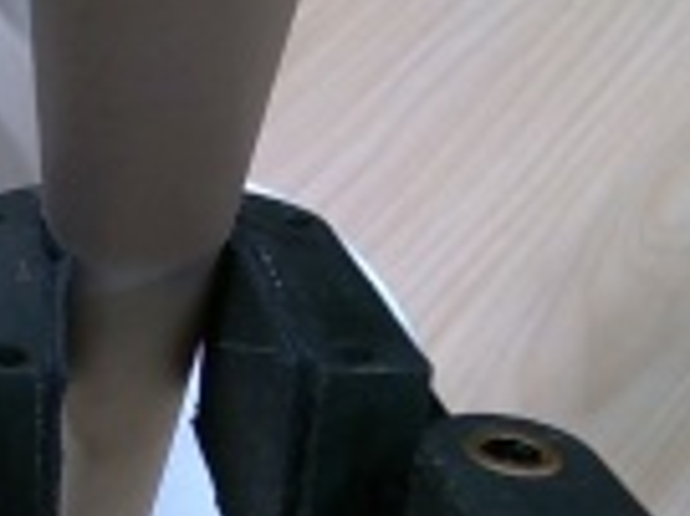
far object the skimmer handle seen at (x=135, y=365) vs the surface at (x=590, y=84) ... the surface at (x=590, y=84)
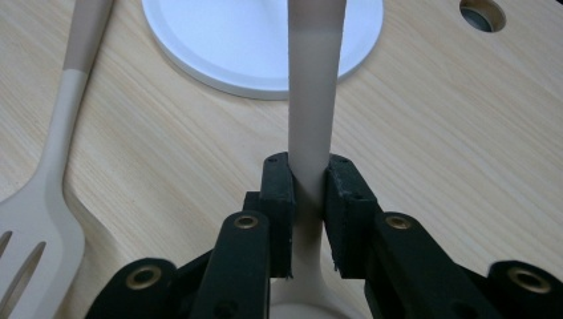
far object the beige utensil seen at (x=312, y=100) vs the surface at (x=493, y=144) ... the surface at (x=493, y=144)
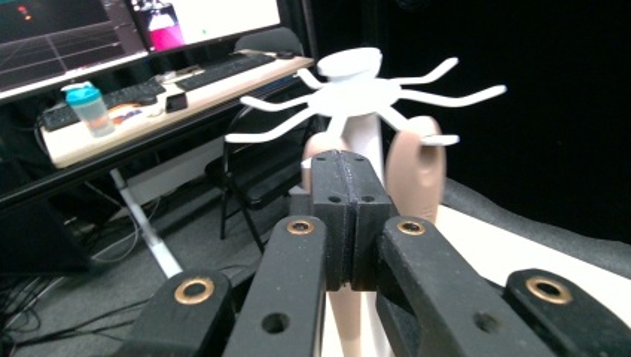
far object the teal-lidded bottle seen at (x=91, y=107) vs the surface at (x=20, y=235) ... the surface at (x=20, y=235)
